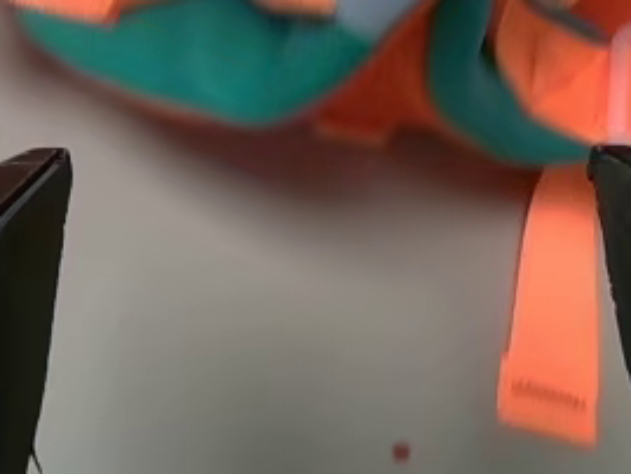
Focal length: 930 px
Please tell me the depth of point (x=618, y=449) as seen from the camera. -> Roughly 241 millimetres
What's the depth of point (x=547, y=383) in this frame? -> Roughly 241 millimetres
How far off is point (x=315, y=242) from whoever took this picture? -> Roughly 243 millimetres
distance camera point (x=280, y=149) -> Roughly 251 millimetres
